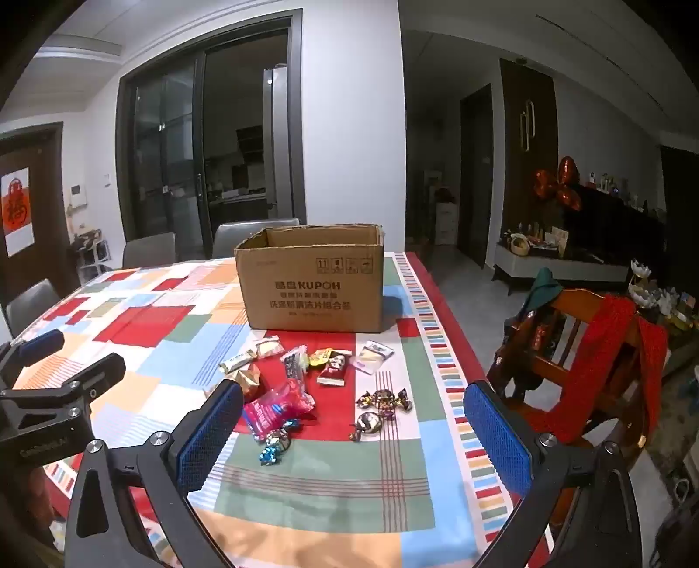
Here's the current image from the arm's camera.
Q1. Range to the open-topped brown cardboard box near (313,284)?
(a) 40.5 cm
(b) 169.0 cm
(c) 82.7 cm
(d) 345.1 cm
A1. (a) 40.5 cm

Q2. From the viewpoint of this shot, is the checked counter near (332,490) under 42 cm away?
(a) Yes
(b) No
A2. (a) Yes

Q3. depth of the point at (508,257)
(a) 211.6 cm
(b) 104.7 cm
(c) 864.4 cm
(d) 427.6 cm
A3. (a) 211.6 cm

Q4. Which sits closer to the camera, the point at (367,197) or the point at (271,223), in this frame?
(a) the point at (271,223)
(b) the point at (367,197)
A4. (a) the point at (271,223)

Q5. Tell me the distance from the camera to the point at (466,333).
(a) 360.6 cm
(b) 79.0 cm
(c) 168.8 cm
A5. (c) 168.8 cm

